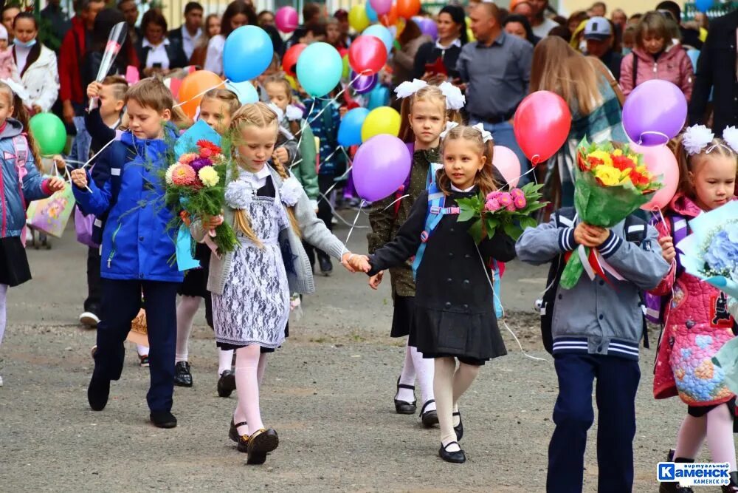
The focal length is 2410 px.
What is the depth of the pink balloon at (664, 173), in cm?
1110.9
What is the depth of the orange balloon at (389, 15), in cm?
2768.7
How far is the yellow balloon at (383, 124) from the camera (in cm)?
1625.0
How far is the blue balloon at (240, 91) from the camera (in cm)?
1665.6
